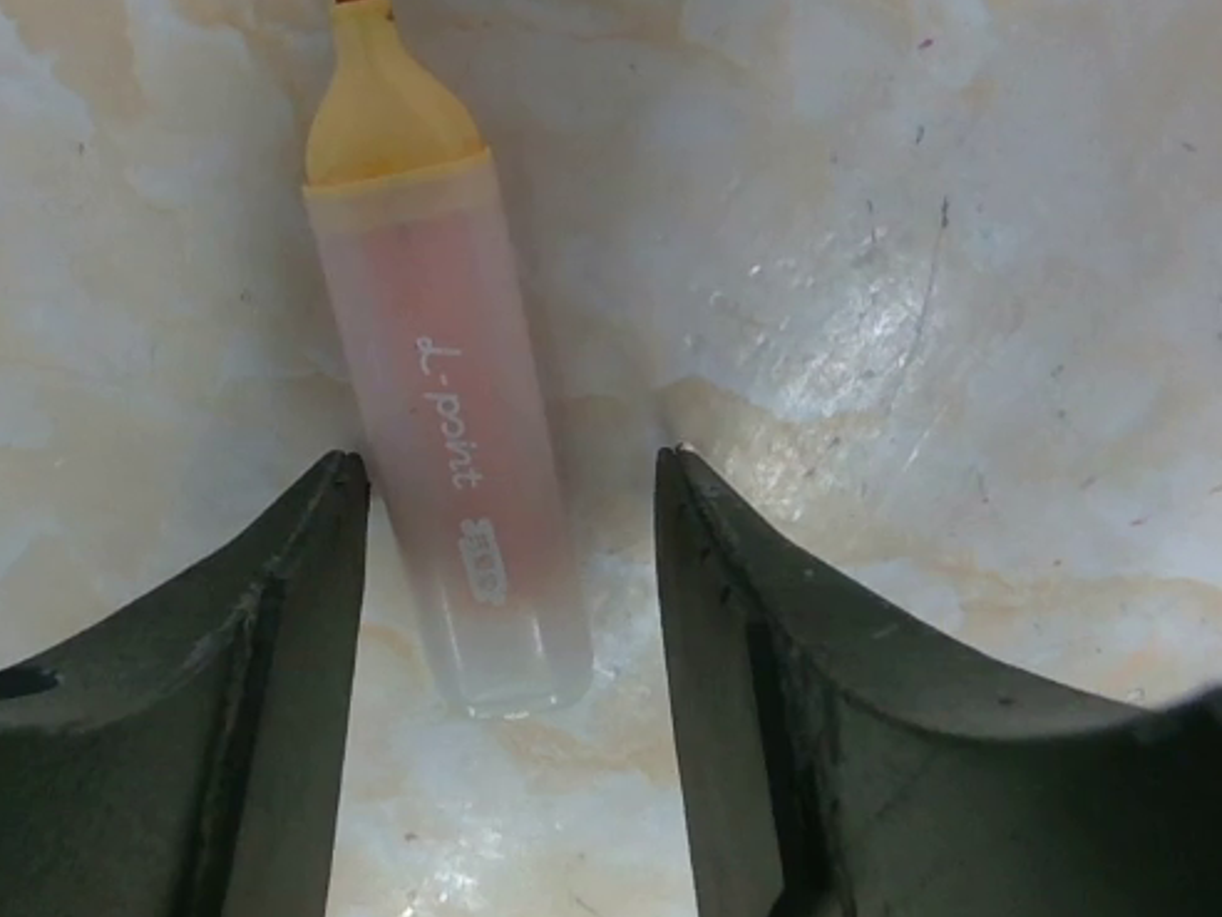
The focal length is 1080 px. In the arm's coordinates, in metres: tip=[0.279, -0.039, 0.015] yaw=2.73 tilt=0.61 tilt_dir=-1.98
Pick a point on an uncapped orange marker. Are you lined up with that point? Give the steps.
Uncapped orange marker: pixel (445, 396)
Spot straight below the gripper: (509, 472)
Offset right in the image ≈ -0.007 m
Offset up in the image ≈ 0.014 m
Image right, in the arm's axes = (cos(yaw), sin(yaw)) = (cos(2.73), sin(2.73)) = (-0.916, 0.400)
Image up, in the arm's axes = (-sin(yaw), cos(yaw)) = (-0.400, -0.916)
Move = offset right * image right + offset up * image up = -0.007 * (-0.916, 0.400) + 0.014 * (-0.400, -0.916) = (0.001, -0.016) m
New position = tip + move = (0.279, -0.039) + (0.001, -0.016) = (0.280, -0.055) m
Distance to move = sqrt(0.001^2 + (-0.016)^2) = 0.016 m
Lined up (within 0.02 m)? 0.016 < 0.02, so yes
